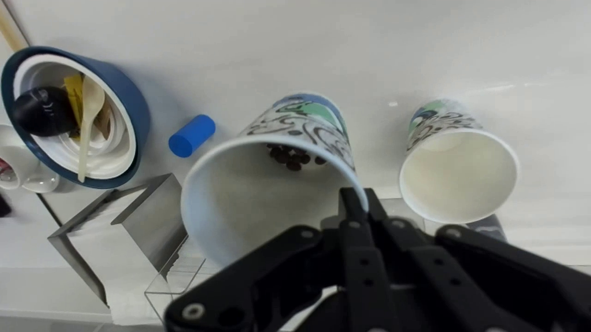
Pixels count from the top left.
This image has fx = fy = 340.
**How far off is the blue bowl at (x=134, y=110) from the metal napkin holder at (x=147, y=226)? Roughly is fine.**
Just about 15 centimeters.

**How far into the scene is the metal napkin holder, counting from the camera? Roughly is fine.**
Approximately 44 centimeters.

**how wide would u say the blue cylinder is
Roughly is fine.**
The blue cylinder: about 3 centimeters.

